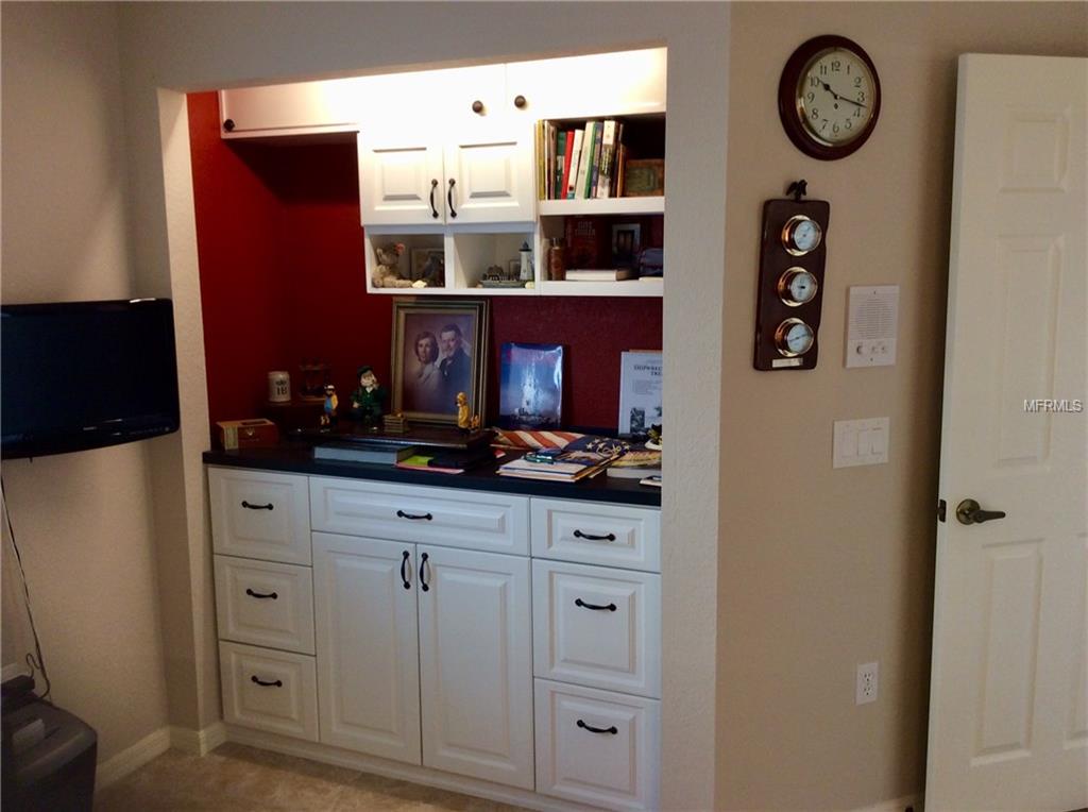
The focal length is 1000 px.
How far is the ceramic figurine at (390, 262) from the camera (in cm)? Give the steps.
Endpoints: (392, 242), (392, 288)
Physical size ≈ 13.7 cm
Size in the image = 288 − 242 = 46 px
Depth = focal length × physical size ÷ size in the image = 1000 × 13.7 ÷ 46 = 297.8 cm
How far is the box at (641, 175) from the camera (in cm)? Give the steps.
Endpoints: (623, 177), (664, 177)
Physical size ≈ 11.1 cm
Size in the image = 664 − 623 = 41 px
Depth = focal length × physical size ÷ size in the image = 1000 × 11.1 ÷ 41 = 270.7 cm
